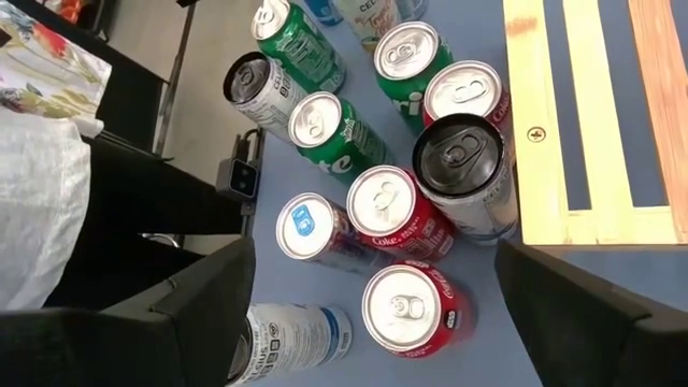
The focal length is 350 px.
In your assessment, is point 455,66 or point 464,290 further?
point 464,290

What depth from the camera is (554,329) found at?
0.079 metres

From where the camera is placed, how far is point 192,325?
6.9cm

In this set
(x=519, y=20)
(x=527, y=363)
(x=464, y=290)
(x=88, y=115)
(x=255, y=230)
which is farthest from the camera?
(x=88, y=115)

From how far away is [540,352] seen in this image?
0.085 metres

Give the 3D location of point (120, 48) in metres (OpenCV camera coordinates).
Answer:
(-1.615, -1.039, 2.428)

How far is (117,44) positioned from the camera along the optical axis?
247.0 cm

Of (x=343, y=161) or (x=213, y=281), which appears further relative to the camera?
(x=343, y=161)

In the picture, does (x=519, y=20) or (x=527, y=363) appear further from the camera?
(x=527, y=363)

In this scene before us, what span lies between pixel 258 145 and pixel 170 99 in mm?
1815

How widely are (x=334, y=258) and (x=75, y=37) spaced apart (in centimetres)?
199.8

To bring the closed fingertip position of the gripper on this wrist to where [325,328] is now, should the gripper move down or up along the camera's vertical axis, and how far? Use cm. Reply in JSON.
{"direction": "down", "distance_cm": 10.0}

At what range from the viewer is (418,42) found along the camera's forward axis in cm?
27.9

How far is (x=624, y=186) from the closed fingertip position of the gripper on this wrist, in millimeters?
120

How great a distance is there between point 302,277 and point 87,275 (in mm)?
454

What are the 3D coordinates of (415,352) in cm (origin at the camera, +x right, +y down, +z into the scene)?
(4.2, 9.8, 21.5)

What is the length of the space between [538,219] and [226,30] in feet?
7.128

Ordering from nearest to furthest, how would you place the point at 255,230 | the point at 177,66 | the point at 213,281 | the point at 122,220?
1. the point at 213,281
2. the point at 255,230
3. the point at 122,220
4. the point at 177,66

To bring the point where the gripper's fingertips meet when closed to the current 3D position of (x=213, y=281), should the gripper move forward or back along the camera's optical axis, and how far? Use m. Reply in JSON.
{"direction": "back", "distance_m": 0.033}

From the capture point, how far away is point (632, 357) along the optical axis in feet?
0.198

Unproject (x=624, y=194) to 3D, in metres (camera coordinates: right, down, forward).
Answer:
(0.121, 0.000, 0.150)

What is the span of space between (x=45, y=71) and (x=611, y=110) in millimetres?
1952

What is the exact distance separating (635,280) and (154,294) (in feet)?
1.093

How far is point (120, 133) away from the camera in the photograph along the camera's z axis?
5.619 feet

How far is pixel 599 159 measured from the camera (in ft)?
0.518

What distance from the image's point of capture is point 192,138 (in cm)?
182.4

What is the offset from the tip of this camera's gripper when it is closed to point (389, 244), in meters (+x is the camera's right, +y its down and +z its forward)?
(0.020, 0.017, 0.141)
